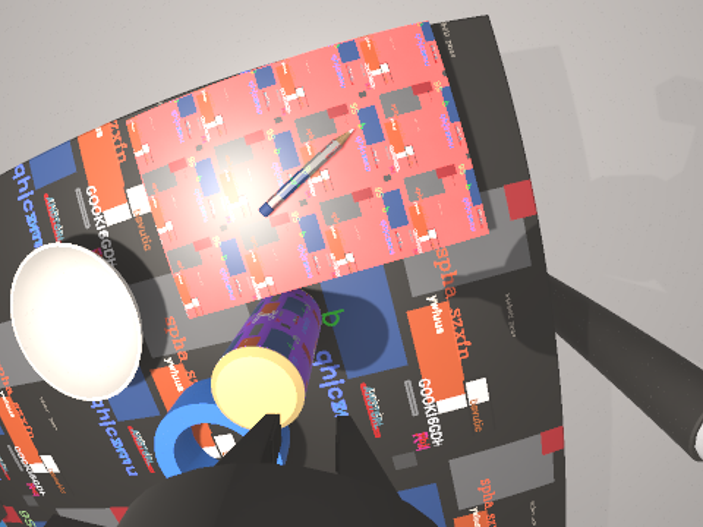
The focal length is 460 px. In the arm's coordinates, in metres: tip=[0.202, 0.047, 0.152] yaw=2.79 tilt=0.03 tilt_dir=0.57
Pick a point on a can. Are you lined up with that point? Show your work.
Can: at (270, 360)
Going straight down, the gripper lands at: (337, 270)
Gap right in the image ≈ -0.030 m
Gap up in the image ≈ -0.018 m
Image right, in the arm's axes = (cos(yaw), sin(yaw)) = (cos(2.79), sin(2.79)) = (-0.939, 0.344)
Image up, in the arm's axes = (-sin(yaw), cos(yaw)) = (-0.344, -0.939)
Move = gap right × image right + gap up × image up = -0.030 × (-0.939, 0.344) + (-0.018) × (-0.344, -0.939) = (0.034, 0.007) m
Target = tip + move = (0.202, 0.047) + (0.034, 0.007) = (0.236, 0.054) m
Distance to move = √(0.034² + 0.007²) = 0.035 m
Lined up (within 0.02 m)? 0.035 ≥ 0.02, so no
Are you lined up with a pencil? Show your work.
Pencil: at (303, 173)
Going straight down, the gripper lands at: (337, 270)
Gap right in the image ≈ -0.023 m
Gap up in the image ≈ 0.077 m
Image right, in the arm's axes = (cos(yaw), sin(yaw)) = (cos(2.79), sin(2.79)) = (-0.939, 0.344)
Image up, in the arm's axes = (-sin(yaw), cos(yaw)) = (-0.344, -0.939)
Move = gap right × image right + gap up × image up = -0.023 × (-0.939, 0.344) + 0.077 × (-0.344, -0.939) = (-0.005, -0.080) m
Target = tip + move = (0.202, 0.047) + (-0.005, -0.080) = (0.197, -0.033) m
Distance to move = √((-0.005)² + (-0.080)²) = 0.080 m
Lined up (within 0.02 m)? 0.080 ≥ 0.02, so no
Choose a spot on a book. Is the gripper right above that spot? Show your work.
Book: at (343, 204)
Going straight down, the gripper lands at: (337, 270)
Gap right in the image ≈ 0.004 m
Gap up in the image ≈ 0.055 m
Image right, in the arm's axes = (cos(yaw), sin(yaw)) = (cos(2.79), sin(2.79)) = (-0.939, 0.344)
Image up, in the arm's axes = (-sin(yaw), cos(yaw)) = (-0.344, -0.939)
Move = gap right × image right + gap up × image up = 0.004 × (-0.939, 0.344) + 0.055 × (-0.344, -0.939) = (-0.023, -0.050) m
Target = tip + move = (0.202, 0.047) + (-0.023, -0.050) = (0.179, -0.003) m
Distance to move = √((-0.023)² + (-0.050)²) = 0.055 m
Lined up (within 0.02 m)? 0.055 ≥ 0.02, so no
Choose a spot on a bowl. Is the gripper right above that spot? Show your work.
Bowl: at (76, 321)
Going straight down, the gripper lands at: (337, 270)
Gap right in the image ≈ -0.240 m
Gap up in the image ≈ -0.051 m
Image right, in the arm's axes = (cos(yaw), sin(yaw)) = (cos(2.79), sin(2.79)) = (-0.939, 0.344)
Image up, in the arm's axes = (-sin(yaw), cos(yaw)) = (-0.344, -0.939)
Move = gap right × image right + gap up × image up = -0.240 × (-0.939, 0.344) + (-0.051) × (-0.344, -0.939) = (0.243, -0.035) m
Target = tip + move = (0.202, 0.047) + (0.243, -0.035) = (0.445, 0.012) m
Distance to move = √(0.243² + (-0.035)²) = 0.246 m
Lined up (within 0.02 m)? 0.246 ≥ 0.02, so no
